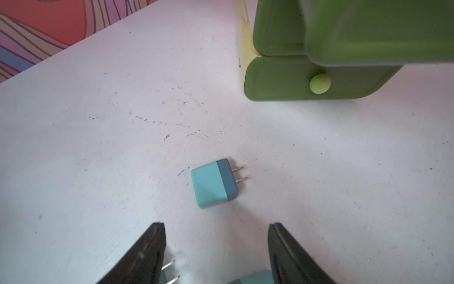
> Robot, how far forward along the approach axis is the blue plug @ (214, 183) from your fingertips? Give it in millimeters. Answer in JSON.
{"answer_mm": 75}
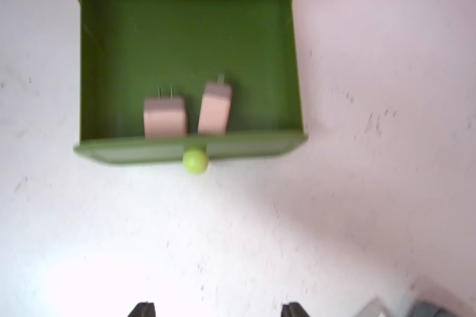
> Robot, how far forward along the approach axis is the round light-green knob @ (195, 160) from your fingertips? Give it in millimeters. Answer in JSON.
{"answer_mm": 129}
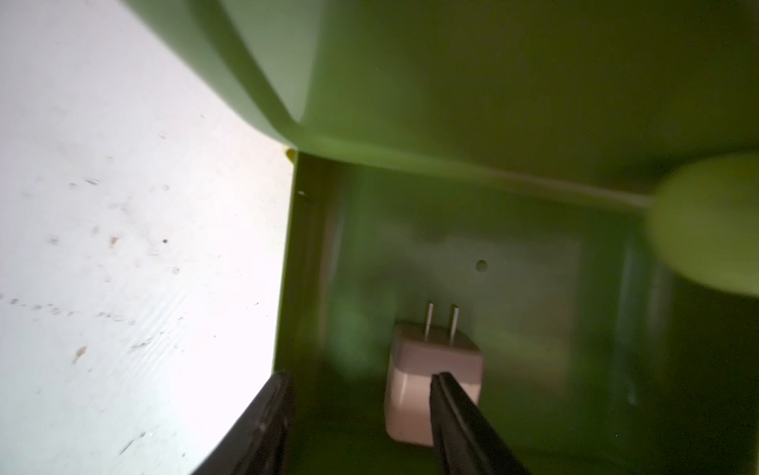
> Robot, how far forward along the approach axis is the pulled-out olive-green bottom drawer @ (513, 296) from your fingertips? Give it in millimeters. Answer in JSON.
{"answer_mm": 59}
